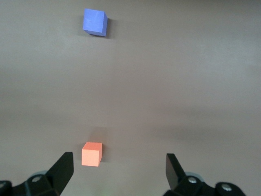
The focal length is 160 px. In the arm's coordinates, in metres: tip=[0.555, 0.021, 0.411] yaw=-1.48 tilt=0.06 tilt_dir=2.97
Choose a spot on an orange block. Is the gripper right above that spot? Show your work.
Orange block: pixel (91, 154)
Going straight down, the gripper lands at: (129, 95)
Gap right in the image ≈ -0.133 m
Gap up in the image ≈ -0.198 m
Image right, in the arm's axes = (cos(yaw), sin(yaw)) = (cos(-1.48), sin(-1.48)) = (0.091, -0.996)
Image up, in the arm's axes = (-sin(yaw), cos(yaw)) = (0.996, 0.091)
Move = gap right * image right + gap up * image up = -0.133 * (0.091, -0.996) + (-0.198) * (0.996, 0.091) = (-0.209, 0.114) m
Target = tip + move = (0.555, 0.021) + (-0.209, 0.114) = (0.346, 0.135) m
Distance to move = sqrt((-0.209)^2 + 0.114^2) = 0.238 m
Lined up (within 0.02 m)? 0.238 >= 0.02, so no
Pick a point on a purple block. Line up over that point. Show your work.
Purple block: pixel (95, 22)
Going straight down, the gripper lands at: (129, 95)
Gap right in the image ≈ -0.094 m
Gap up in the image ≈ 0.233 m
Image right, in the arm's axes = (cos(yaw), sin(yaw)) = (cos(-1.48), sin(-1.48)) = (0.091, -0.996)
Image up, in the arm's axes = (-sin(yaw), cos(yaw)) = (0.996, 0.091)
Move = gap right * image right + gap up * image up = -0.094 * (0.091, -0.996) + 0.233 * (0.996, 0.091) = (0.224, 0.115) m
Target = tip + move = (0.555, 0.021) + (0.224, 0.115) = (0.779, 0.136) m
Distance to move = sqrt(0.224^2 + 0.115^2) = 0.252 m
Lined up before moving (within 0.02 m)? 0.252 >= 0.02, so no
